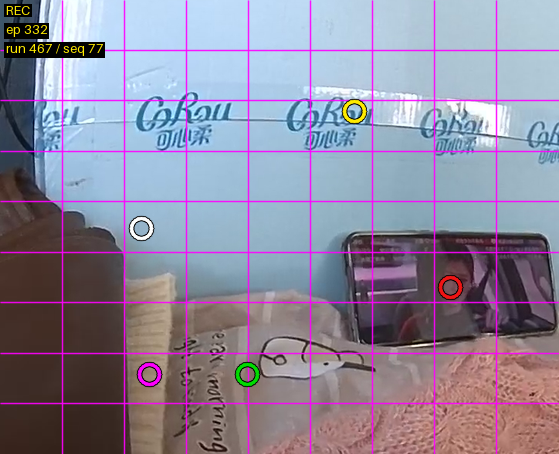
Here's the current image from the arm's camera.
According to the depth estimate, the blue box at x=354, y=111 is 355 mm from the camera.
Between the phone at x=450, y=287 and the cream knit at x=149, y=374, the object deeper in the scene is the phone.
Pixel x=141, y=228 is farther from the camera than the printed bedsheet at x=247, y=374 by 51 mm.
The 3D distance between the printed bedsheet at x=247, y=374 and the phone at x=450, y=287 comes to 163 mm.
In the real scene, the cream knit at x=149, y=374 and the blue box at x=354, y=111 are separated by 203 mm, point to point.
